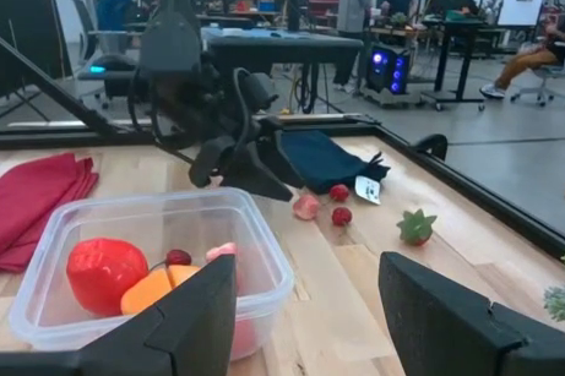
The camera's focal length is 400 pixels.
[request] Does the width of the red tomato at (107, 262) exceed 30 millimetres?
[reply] yes
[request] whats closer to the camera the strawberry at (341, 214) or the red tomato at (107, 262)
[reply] The red tomato is closer to the camera.
